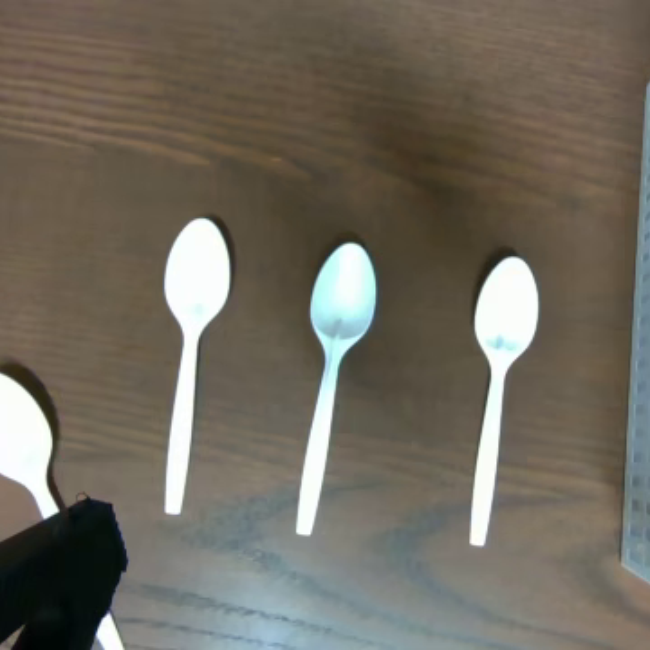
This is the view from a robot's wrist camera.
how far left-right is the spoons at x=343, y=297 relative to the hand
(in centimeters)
2.5 cm to the left

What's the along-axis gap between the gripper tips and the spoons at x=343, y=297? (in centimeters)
24.4 cm

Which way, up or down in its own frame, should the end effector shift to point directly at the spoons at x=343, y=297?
down

